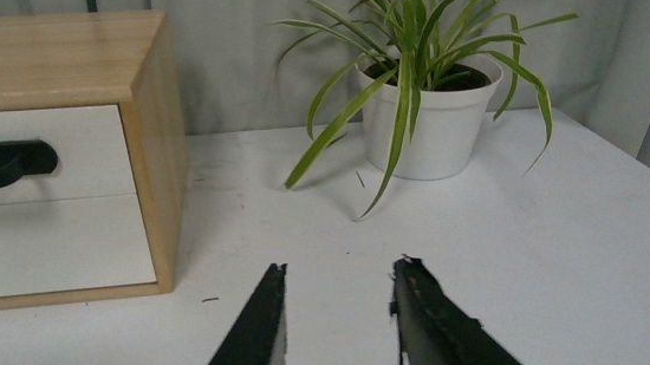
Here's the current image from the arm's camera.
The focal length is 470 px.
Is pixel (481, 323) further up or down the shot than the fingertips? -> down
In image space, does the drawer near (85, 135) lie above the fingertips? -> yes
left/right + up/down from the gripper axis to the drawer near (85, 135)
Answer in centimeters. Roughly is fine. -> left 16, down 9
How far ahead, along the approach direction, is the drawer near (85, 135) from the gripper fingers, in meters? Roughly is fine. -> 0.24
